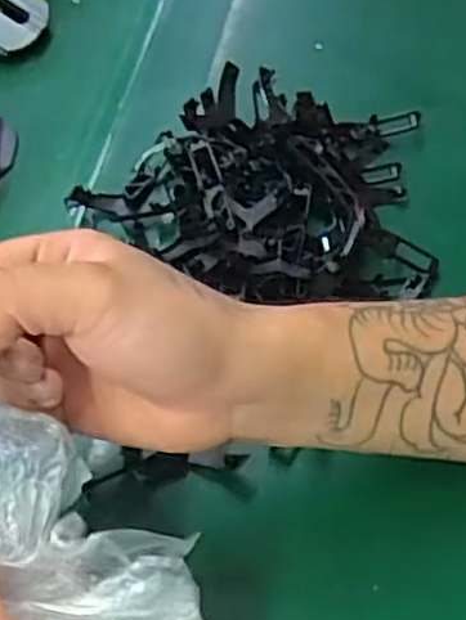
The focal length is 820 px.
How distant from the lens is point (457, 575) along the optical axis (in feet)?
1.208

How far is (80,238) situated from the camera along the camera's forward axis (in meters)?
0.329

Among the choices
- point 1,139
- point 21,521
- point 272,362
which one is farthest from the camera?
point 1,139

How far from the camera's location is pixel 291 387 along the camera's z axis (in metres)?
0.320

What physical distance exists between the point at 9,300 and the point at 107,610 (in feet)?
0.371

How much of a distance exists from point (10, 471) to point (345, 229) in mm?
253

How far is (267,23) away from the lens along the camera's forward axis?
0.601 metres

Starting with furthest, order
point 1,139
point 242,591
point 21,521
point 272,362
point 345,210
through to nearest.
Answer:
1. point 1,139
2. point 345,210
3. point 242,591
4. point 272,362
5. point 21,521

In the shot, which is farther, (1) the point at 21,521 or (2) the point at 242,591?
(2) the point at 242,591

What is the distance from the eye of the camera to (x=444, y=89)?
1.891ft

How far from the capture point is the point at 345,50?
594mm

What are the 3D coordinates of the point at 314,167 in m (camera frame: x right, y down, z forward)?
(0.045, -0.078, 0.467)

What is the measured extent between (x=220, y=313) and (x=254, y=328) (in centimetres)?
1.4

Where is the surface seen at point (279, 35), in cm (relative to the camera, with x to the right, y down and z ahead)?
(3.2, -18.9, 59.4)

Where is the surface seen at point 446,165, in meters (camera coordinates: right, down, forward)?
(0.135, -0.091, 0.539)

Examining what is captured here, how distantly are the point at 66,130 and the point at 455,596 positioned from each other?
0.371m

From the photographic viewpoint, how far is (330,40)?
1.956 feet

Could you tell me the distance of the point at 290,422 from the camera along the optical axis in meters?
0.330

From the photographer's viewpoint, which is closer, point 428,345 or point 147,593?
point 147,593

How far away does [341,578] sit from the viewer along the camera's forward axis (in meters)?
0.366

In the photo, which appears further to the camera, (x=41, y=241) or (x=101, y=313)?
(x=41, y=241)

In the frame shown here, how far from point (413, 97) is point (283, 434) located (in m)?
0.325

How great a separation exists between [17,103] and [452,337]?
0.359m
